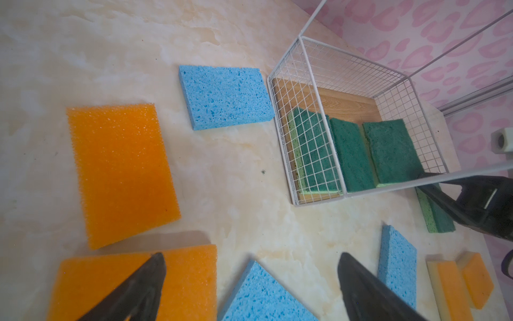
Q1. Which way should you move, and how far in each direction, so you point directly at the orange sponge at (189, 277)?
(1) 52 mm left, 70 mm down (2) 52 mm right, 70 mm down (3) 52 mm right, 70 mm up (4) 52 mm left, 70 mm up
A1. (1)

Q2. How should I move — left/right, up/down — so the gripper aims at the blue sponge at (263, 300)?
(1) 16 mm right, 117 mm down (2) 16 mm right, 117 mm up
A2. (1)

Q3. With 30 mm more along my pointing direction, would I still be short of the blue sponge at (263, 300)?
(1) Yes (2) No
A3. (1)

Q4. Given the gripper's current pointing direction, how far ahead of the fingertips is the orange sponge at (189, 277)?
(1) 38 mm (2) 56 mm
A4. (1)

